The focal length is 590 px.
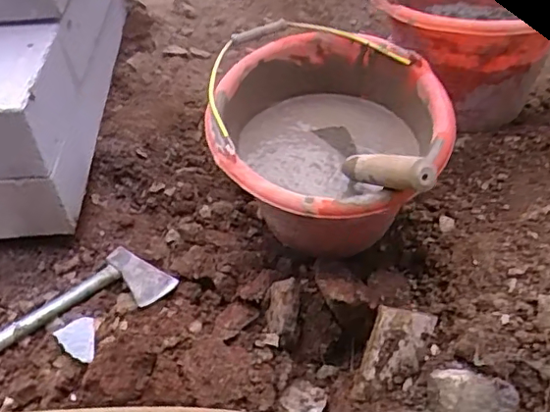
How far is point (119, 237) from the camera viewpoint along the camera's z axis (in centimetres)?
78.3

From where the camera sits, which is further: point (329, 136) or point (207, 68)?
point (207, 68)

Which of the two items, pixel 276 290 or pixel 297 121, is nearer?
pixel 276 290

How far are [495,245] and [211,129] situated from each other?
14.25 inches

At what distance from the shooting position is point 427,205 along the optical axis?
768mm

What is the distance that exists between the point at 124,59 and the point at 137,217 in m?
0.310

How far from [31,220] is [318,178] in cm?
36.5

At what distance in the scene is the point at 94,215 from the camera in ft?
2.693

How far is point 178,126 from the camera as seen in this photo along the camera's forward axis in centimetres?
89.9

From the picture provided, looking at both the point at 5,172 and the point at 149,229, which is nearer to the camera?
the point at 5,172

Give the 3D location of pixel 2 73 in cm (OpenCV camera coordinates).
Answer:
(-30.5, -14.9, 65.8)

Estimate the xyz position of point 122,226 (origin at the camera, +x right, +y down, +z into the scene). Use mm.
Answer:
(-206, 27, 792)

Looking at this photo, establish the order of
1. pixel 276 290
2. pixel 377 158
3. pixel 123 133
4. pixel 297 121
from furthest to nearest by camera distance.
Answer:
pixel 123 133, pixel 297 121, pixel 276 290, pixel 377 158

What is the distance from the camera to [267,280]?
718 mm

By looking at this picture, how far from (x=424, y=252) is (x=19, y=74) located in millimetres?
525

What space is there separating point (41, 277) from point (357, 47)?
1.631ft

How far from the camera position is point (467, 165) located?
2.629 ft

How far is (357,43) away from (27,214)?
470mm

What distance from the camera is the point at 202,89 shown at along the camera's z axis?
901mm

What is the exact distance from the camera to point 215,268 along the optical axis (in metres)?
0.746

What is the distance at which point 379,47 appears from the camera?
72.5 cm

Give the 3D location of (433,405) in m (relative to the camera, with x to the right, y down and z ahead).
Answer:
(0.166, 0.209, 0.615)

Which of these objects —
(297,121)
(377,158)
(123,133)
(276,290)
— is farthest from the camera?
(123,133)
